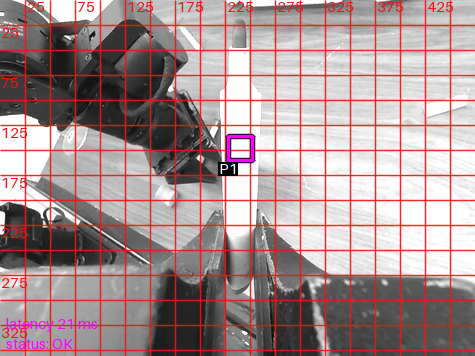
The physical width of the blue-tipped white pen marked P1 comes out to 1.3 cm.
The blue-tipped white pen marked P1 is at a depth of 9.5 cm.
